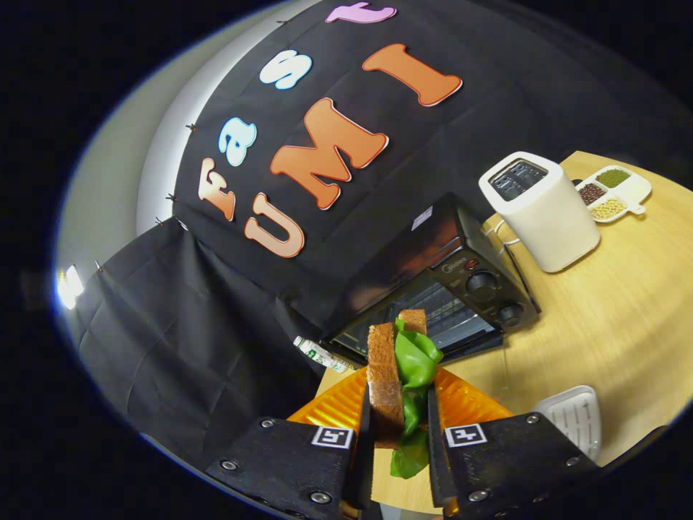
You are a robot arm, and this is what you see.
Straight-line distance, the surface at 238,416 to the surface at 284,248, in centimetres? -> 86.8
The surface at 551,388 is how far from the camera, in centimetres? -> 15.5
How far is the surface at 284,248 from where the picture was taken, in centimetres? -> 95.1
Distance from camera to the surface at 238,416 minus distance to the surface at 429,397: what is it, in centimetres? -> 63.2
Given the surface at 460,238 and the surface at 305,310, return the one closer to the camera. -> surface at 460,238
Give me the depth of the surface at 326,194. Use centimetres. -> 73.7
